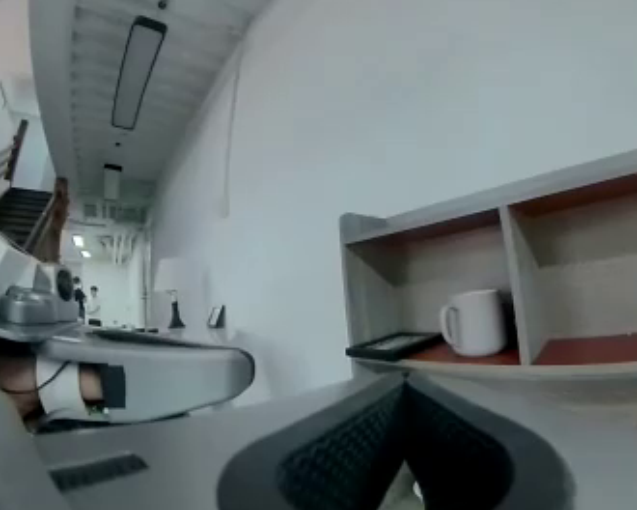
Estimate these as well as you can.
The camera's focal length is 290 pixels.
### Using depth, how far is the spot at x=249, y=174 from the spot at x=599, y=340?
~130.6 centimeters

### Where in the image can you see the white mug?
x=473, y=321

